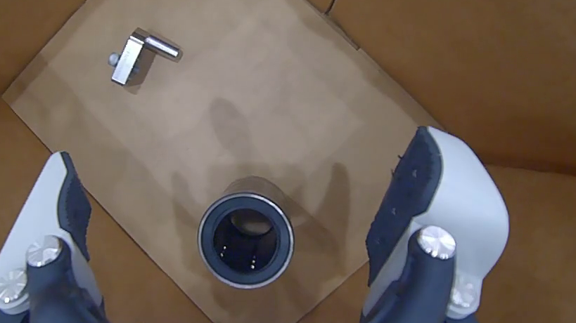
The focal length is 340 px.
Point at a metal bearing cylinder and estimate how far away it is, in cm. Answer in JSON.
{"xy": [247, 241], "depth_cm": 21.5}
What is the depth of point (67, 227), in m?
0.087
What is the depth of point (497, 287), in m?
0.134
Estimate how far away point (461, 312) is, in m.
0.071
